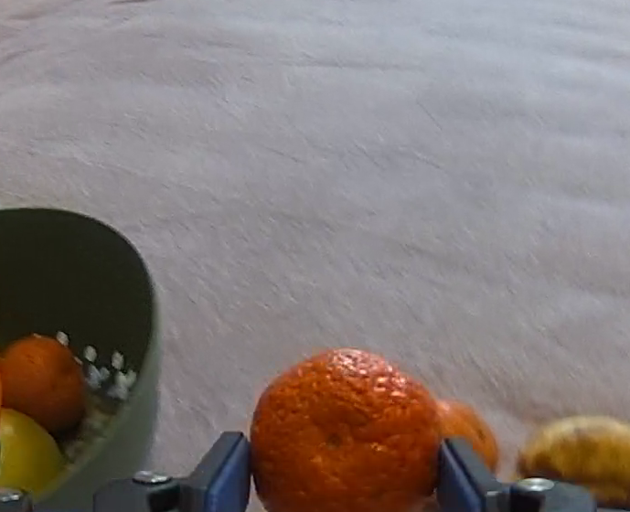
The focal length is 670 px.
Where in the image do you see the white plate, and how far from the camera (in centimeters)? Not in frame.
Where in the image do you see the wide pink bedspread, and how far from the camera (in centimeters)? [447, 112], 61 cm
